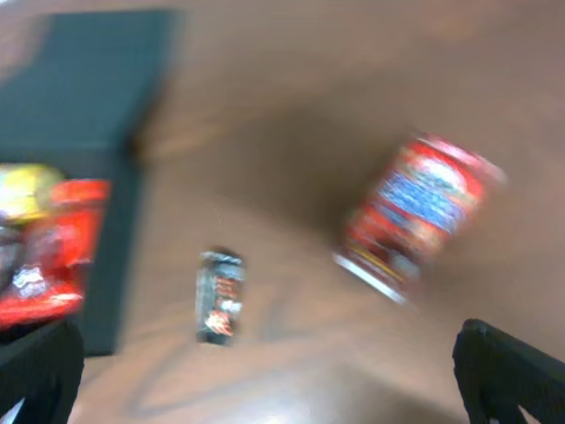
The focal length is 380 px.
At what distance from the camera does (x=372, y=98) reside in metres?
0.414

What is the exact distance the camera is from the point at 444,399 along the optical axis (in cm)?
32.2

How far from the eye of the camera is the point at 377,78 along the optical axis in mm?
422

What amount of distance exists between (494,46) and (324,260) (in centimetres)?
30.4

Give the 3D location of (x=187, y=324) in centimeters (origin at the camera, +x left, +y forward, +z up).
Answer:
(8.9, 35.6, -10.6)

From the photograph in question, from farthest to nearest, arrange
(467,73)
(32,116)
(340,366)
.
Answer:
(467,73) > (32,116) > (340,366)

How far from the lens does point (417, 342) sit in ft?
1.107

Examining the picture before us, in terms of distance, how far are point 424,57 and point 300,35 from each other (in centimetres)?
14.2

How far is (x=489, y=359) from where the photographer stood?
8.4cm

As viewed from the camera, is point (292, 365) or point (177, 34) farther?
point (177, 34)

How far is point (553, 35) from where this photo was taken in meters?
0.421

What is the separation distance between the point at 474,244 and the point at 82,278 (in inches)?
13.62

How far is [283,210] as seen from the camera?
1.256 ft

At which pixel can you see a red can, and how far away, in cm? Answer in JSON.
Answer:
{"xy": [419, 218], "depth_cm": 32.1}

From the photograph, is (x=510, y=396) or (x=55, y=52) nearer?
(x=510, y=396)

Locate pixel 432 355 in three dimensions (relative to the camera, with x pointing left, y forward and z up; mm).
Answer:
(-129, 333, -123)

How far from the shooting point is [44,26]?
486 mm
